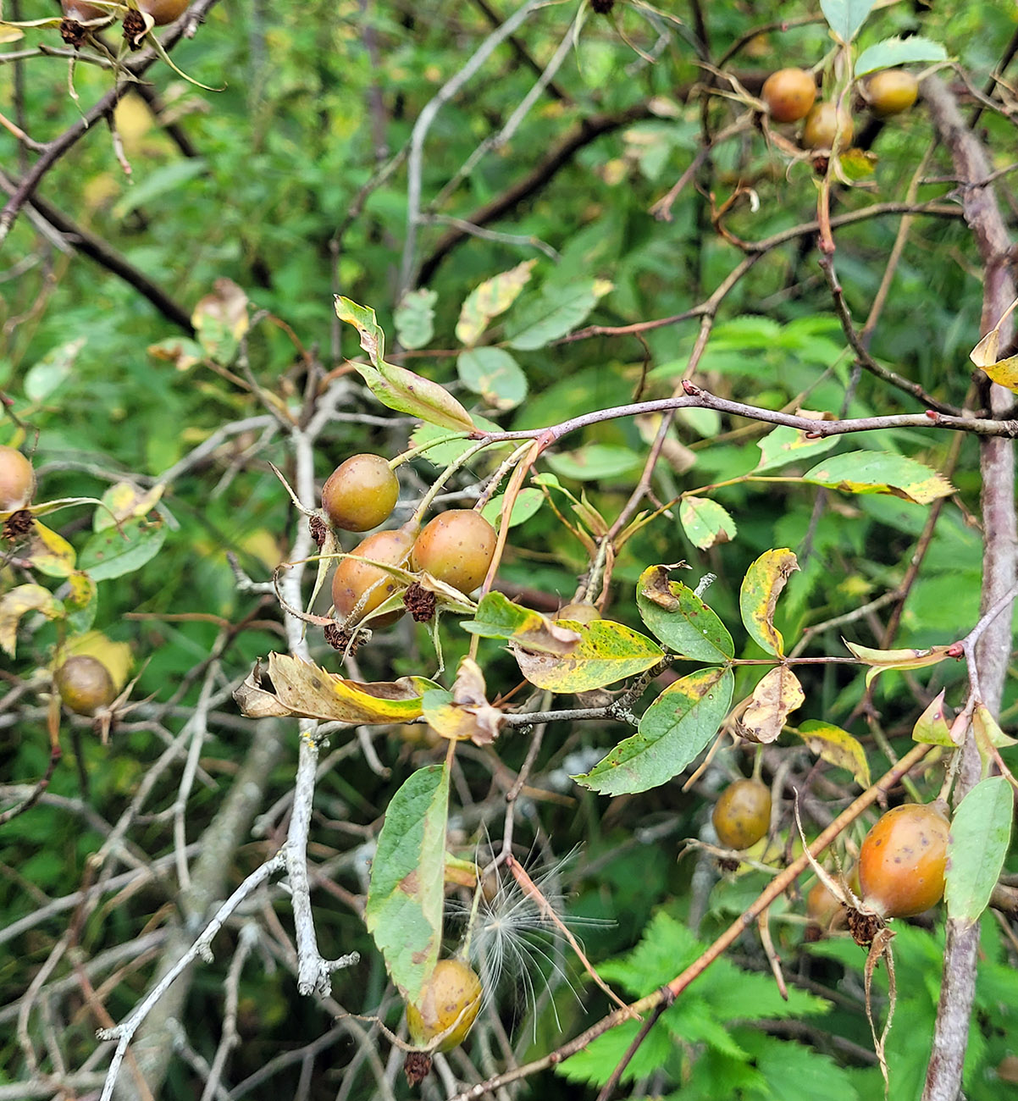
Judging from the image, how far is the curled dry leaf at (328, 694) from the green leaf at (411, 879)?
34 mm
Give me a length estimate for the cluster of rose hips at (882, 852).
46 mm
